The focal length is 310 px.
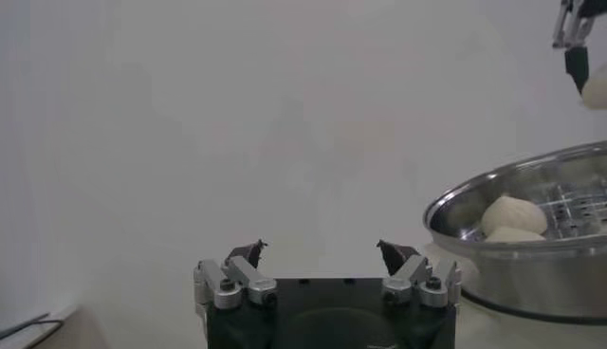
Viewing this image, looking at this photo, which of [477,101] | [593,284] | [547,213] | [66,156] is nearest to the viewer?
[593,284]

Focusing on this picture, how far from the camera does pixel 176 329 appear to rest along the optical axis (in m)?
0.64

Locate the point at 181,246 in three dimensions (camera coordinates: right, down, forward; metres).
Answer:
(-0.248, 0.141, 0.624)

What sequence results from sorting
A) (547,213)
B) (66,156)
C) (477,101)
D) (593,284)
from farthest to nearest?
(477,101) > (66,156) > (547,213) > (593,284)

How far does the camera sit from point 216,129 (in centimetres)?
61.6

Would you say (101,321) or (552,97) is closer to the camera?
(101,321)

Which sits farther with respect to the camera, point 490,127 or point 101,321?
point 490,127

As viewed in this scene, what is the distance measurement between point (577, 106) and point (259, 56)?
71.6cm

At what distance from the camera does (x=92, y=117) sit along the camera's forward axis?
57.7cm

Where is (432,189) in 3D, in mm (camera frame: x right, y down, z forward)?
(282, 29, 686)

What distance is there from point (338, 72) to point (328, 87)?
0.120 feet

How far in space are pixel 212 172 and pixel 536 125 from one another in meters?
0.71

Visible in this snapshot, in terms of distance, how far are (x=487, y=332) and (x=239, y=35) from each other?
0.61 m

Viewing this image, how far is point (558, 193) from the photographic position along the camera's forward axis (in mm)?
431

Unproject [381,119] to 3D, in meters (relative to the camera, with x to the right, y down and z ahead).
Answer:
(0.162, -0.118, 0.658)

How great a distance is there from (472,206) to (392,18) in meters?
0.42

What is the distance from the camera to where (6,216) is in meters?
0.56

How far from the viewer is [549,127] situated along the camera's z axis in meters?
0.70

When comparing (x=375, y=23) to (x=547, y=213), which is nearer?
(x=547, y=213)

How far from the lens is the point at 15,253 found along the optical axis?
0.57m

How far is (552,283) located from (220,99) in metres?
0.57

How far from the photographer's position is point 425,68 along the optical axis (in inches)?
25.92

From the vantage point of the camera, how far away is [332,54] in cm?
63.4
